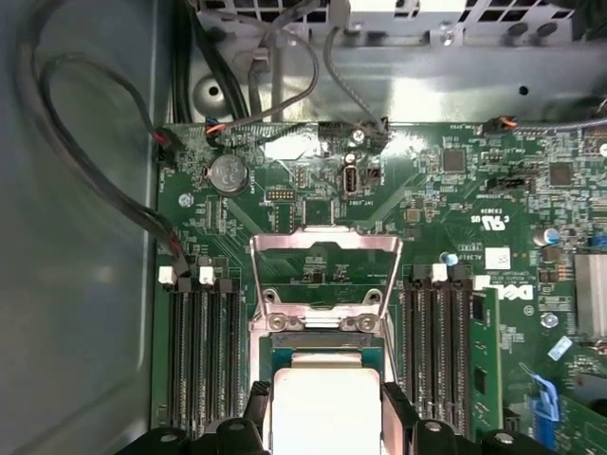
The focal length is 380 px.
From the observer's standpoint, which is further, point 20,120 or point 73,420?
point 73,420

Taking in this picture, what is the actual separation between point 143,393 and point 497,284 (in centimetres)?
19.6

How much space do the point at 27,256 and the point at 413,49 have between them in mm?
223

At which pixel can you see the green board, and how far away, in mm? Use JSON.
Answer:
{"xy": [427, 218], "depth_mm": 203}

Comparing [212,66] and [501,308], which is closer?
[501,308]

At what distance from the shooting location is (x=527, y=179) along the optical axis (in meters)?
0.202

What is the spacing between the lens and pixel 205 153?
8.21 inches

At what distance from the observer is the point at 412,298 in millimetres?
197

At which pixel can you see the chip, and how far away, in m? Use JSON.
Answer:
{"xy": [327, 403], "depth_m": 0.143}

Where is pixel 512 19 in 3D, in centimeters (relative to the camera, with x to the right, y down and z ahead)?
(12.0, -12.3, 21.4)

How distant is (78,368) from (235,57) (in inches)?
7.37

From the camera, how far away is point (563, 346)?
19.6 cm

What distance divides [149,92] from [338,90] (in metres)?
0.107

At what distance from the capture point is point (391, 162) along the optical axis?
20.6 cm

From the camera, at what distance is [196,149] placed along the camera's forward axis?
0.685 ft

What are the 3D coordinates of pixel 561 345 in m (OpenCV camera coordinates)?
(0.137, 0.060, 0.196)

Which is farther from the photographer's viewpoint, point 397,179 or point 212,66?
point 212,66

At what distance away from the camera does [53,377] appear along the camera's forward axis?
0.128 m

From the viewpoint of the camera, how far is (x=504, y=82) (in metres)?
0.222
